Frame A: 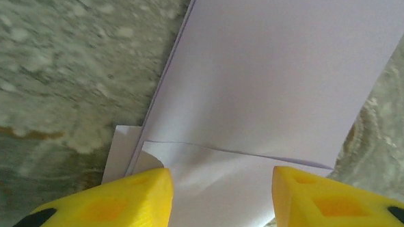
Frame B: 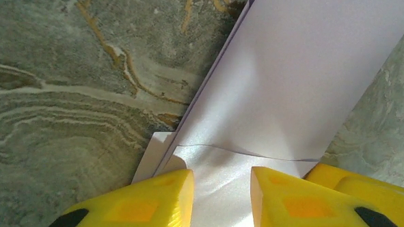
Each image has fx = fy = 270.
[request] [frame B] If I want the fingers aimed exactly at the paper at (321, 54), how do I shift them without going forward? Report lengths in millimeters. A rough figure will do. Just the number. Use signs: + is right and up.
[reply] [39, 37]
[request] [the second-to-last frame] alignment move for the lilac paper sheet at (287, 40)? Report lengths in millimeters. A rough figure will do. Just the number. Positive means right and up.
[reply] [25, 43]
